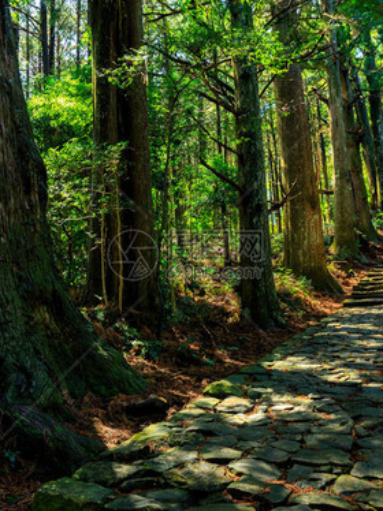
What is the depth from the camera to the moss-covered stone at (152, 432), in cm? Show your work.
Opposite edges: (131, 438), (171, 427)
Real span across the line of sight ~ 33.3 cm
Apparent span = sqrt((171 - 131)**2 + (438 - 427)**2) = 41 px
Focal length ~ 440 px
Distance from the camera = focal length * real span / apparent span = 440 * 33.3 / 41 = 357.4 cm
